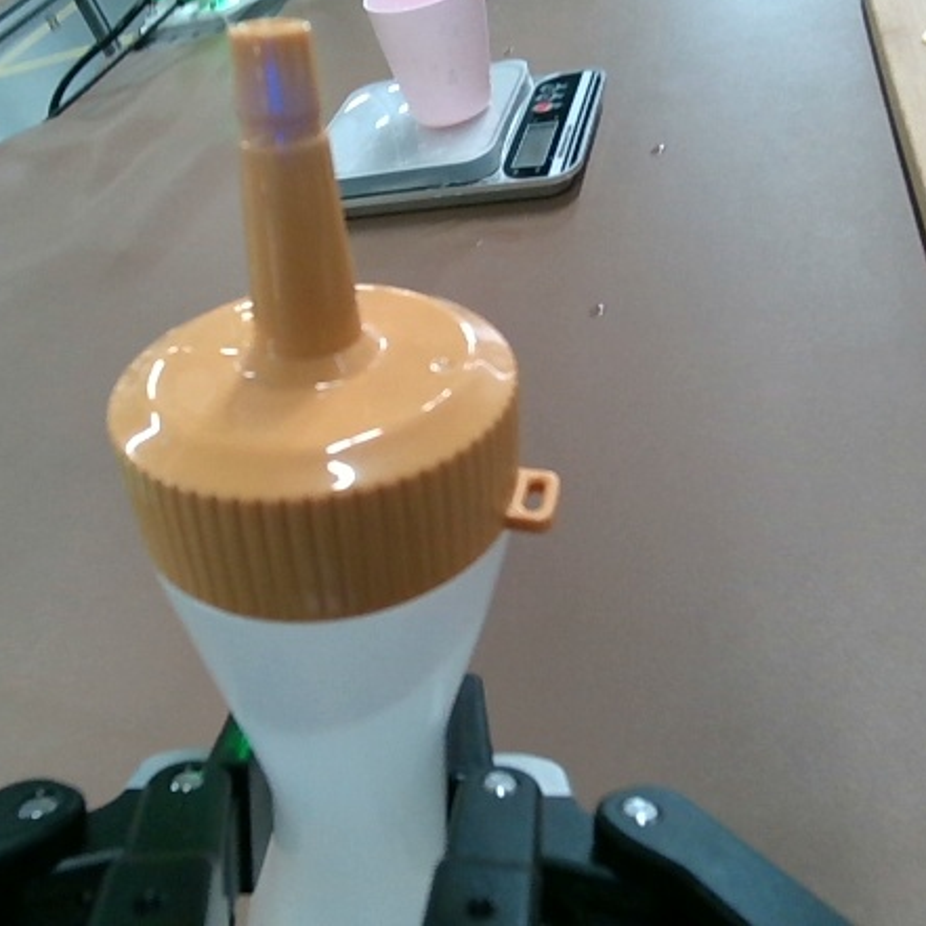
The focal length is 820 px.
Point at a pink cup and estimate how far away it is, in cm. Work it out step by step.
Pixel: (429, 11)
Endpoints: (384, 52), (488, 35)
Size in the image = √((488 - 384)² + (52 - 35)²) = 105 px
Real size ≈ 6.6 cm
Depth = focal length × real size / size in the image = 820 × 6.6 / 105 = 51.5 cm
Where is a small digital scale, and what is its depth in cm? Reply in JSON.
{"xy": [528, 148], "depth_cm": 53.2}
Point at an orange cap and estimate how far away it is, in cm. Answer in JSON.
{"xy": [313, 437], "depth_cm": 8.6}
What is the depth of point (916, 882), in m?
0.223
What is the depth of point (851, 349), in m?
0.362
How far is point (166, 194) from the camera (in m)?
0.705
